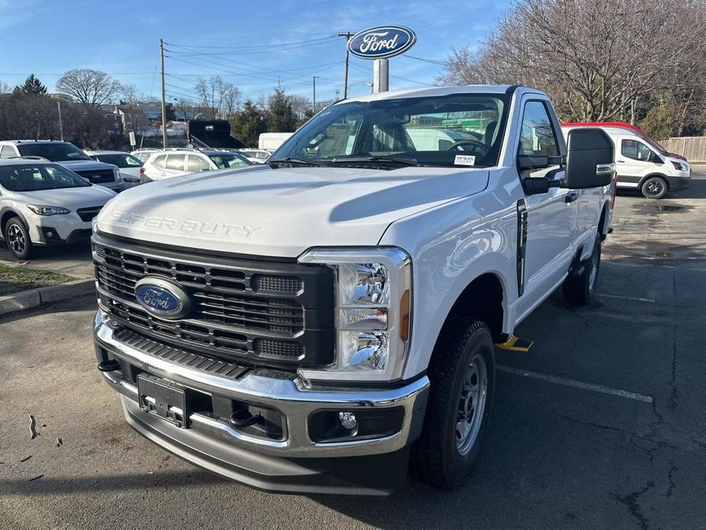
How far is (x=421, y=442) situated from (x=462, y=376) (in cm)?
37

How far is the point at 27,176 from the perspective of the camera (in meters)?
9.53

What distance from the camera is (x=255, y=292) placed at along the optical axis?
2.21 m

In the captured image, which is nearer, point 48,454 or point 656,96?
point 48,454

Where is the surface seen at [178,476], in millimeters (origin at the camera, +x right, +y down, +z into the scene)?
(-959, 1163, 3043)

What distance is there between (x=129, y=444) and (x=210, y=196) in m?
1.73

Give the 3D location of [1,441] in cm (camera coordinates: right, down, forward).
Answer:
(-217, 109, 341)

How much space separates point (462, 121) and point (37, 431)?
11.2 ft

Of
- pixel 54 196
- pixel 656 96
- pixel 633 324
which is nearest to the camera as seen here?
pixel 633 324

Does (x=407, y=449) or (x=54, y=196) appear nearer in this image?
(x=407, y=449)

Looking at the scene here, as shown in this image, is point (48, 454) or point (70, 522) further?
point (48, 454)

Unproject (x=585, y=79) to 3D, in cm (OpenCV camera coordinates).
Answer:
(976, -778, 2322)

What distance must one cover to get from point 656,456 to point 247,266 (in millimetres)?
2660

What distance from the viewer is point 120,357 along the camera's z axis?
2715 millimetres

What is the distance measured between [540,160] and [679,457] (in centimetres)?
198

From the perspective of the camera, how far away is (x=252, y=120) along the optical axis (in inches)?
1741

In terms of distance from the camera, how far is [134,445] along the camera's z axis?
335 centimetres

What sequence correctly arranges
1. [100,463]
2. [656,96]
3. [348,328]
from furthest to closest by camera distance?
[656,96] > [100,463] > [348,328]

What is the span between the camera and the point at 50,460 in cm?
321

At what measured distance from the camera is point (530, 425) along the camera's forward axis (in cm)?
358

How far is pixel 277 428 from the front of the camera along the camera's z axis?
226 centimetres

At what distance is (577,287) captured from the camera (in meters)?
5.86

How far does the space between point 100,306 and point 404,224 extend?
1.87 meters
